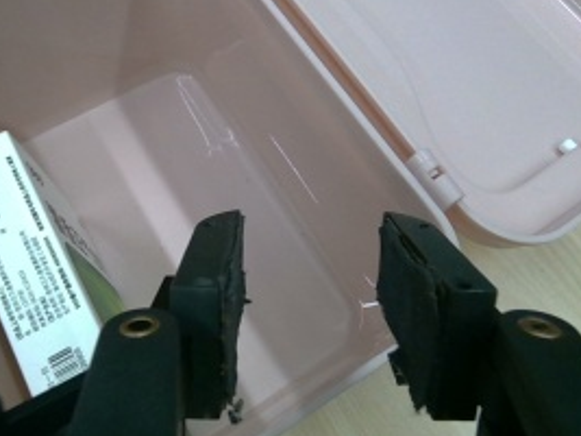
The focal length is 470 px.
Q1. camera to the point at column 281, row 308 distance pls
A1. 26 cm

Q2. How much farther into the scene does the white labelled carton at column 16, row 262 lie than the point at column 460, row 369?
A2. 9 cm

Q3. How far apart are the white labelled carton at column 16, row 262 and the point at column 281, row 308 in real space, point to point?
A3. 14 cm

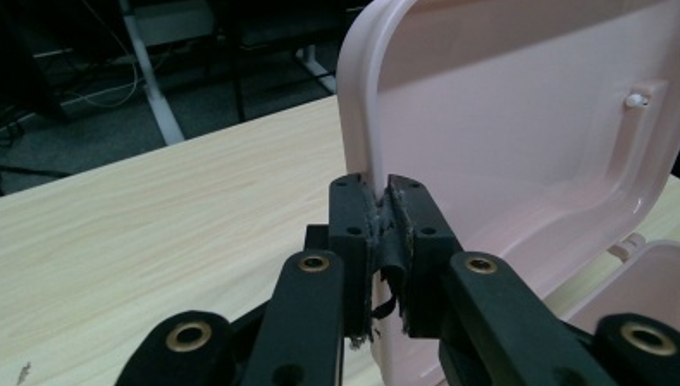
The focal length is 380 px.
Q4. camera to the small white peg at column 636, row 100 distance pls
A4. 21 cm

Q5. How far apart are the point at column 107, row 61 and the small white peg at column 636, row 100 in real space, point to point?
A5. 213 cm

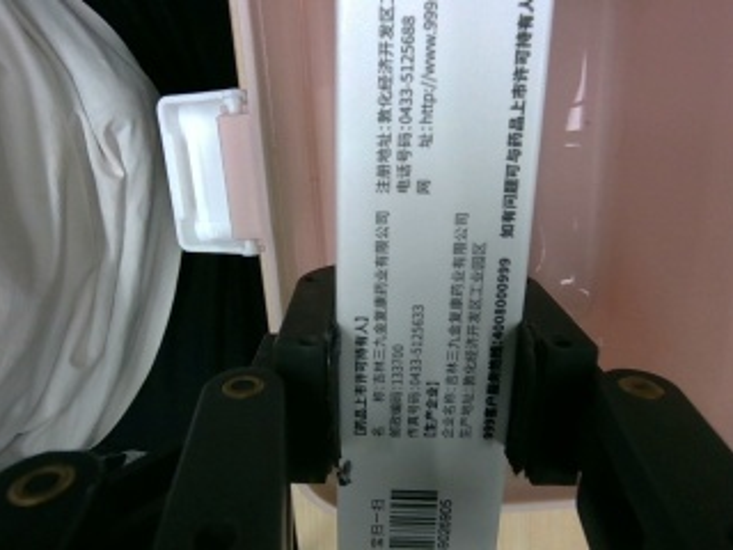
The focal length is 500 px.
Q6. camera to the point at column 101, row 388 distance pls
A6. 32 cm

Q7. How far apart are the pink box wall at column 676, row 173 and the carton at column 436, row 173 in real space, point to point?
A7. 18 cm

